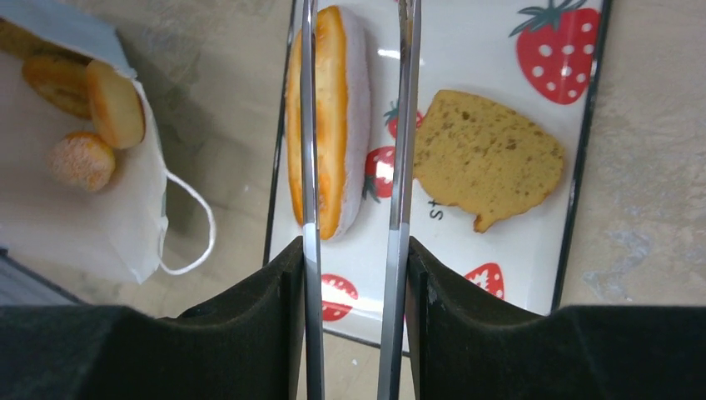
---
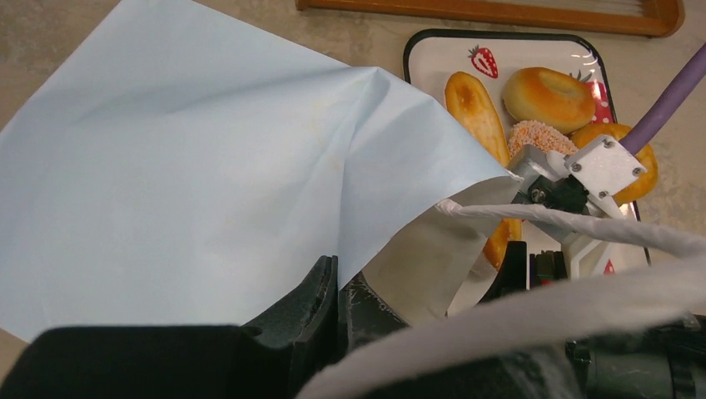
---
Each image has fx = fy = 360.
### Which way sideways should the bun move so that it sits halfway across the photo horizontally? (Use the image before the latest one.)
right

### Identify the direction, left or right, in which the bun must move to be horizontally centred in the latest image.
left

